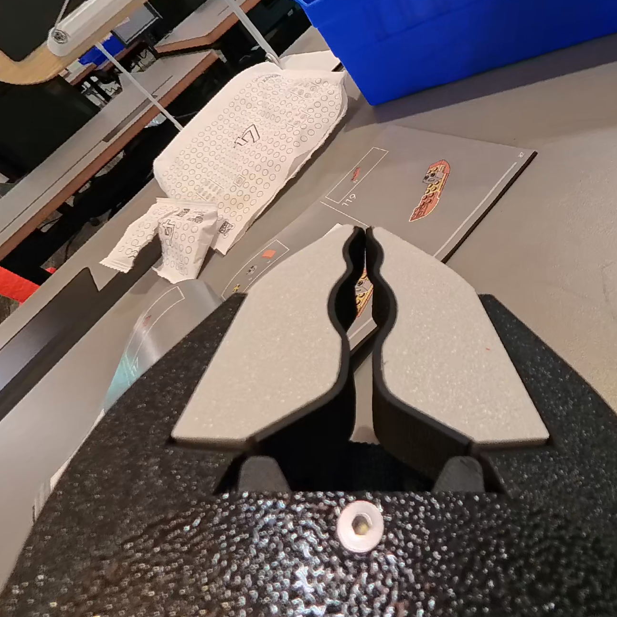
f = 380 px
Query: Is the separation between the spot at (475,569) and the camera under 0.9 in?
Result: no
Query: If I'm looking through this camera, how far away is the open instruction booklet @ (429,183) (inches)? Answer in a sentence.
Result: The range from the camera to the open instruction booklet @ (429,183) is 8.8 in.
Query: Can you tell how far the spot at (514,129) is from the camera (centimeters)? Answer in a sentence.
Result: In this image, the depth of the spot at (514,129) is roughly 20.7 cm.
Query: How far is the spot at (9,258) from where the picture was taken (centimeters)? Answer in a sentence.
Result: In this image, the depth of the spot at (9,258) is roughly 148.1 cm.
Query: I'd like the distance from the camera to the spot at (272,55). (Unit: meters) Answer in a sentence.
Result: Along the camera's viewing axis, the spot at (272,55) is 0.451 m out.
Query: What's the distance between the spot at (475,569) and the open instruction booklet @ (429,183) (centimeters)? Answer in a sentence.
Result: The distance from the spot at (475,569) to the open instruction booklet @ (429,183) is 21.7 cm.
